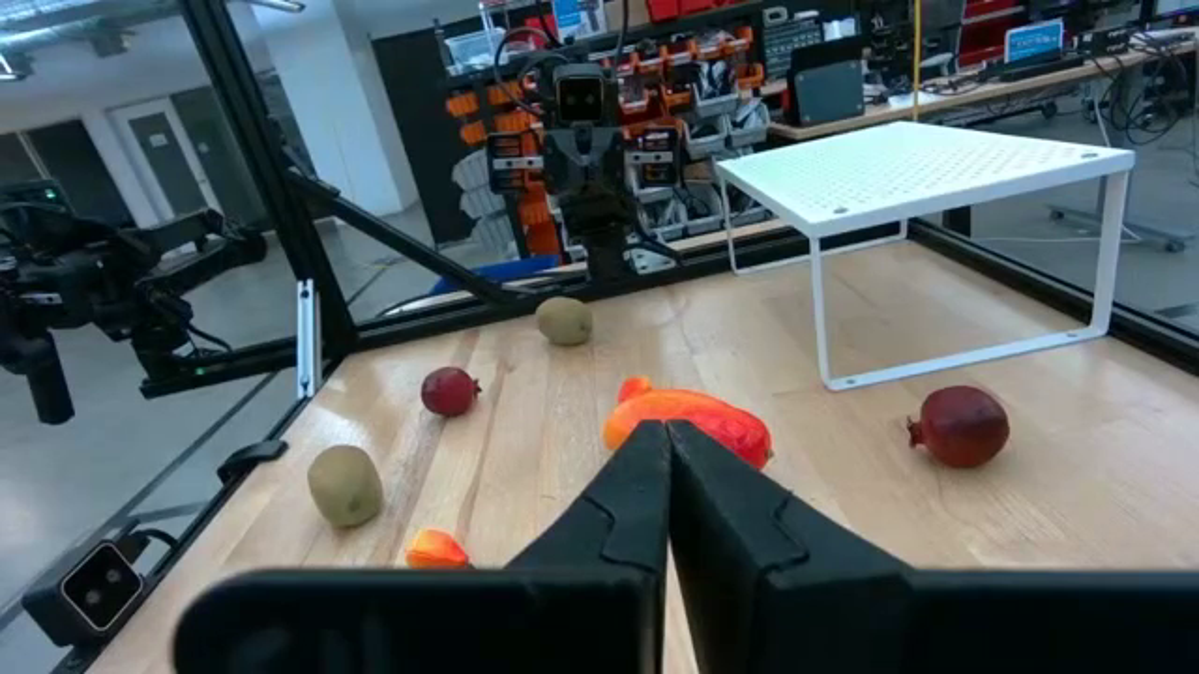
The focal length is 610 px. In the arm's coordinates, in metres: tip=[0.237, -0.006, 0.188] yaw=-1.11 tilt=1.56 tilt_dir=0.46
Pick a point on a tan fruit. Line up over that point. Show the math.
Tan fruit: at (343, 474)
Where the gripper would land: below the image
Error right in the image ~ -0.233 m
Error up in the image ~ 0.274 m
Image right, in the arm's axes = (cos(yaw), sin(yaw)) = (cos(-1.11), sin(-1.11)) = (0.445, -0.896)
Image up, in the arm's axes = (-sin(yaw), cos(yaw)) = (0.896, 0.445)
Move = error right * image right + error up * image up = -0.233 * (0.445, -0.896) + 0.274 * (0.896, 0.445) = (0.142, 0.331) m
Target = tip + move = (0.237, -0.006) + (0.142, 0.331) = (0.379, 0.325) m
Distance to move = sqrt(0.142**2 + 0.331**2) = 0.360 m
Lined up to begin with (within 0.02 m)? 0.360 >= 0.02, so no
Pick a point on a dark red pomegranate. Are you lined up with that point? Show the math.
Dark red pomegranate: at (960, 429)
Where the gripper would land: below the image
Error right in the image ~ 0.164 m
Error up in the image ~ 0.210 m
Image right, in the arm's axes = (cos(yaw), sin(yaw)) = (cos(-1.11), sin(-1.11)) = (0.445, -0.896)
Image up, in the arm's axes = (-sin(yaw), cos(yaw)) = (0.896, 0.445)
Move = error right * image right + error up * image up = 0.164 * (0.445, -0.896) + 0.210 * (0.896, 0.445) = (0.261, -0.053) m
Target = tip + move = (0.237, -0.006) + (0.261, -0.053) = (0.498, -0.059) m
Distance to move = sqrt(0.261**2 + (-0.053)**2) = 0.266 m
Lined up (within 0.02 m)? 0.266 >= 0.02, so no
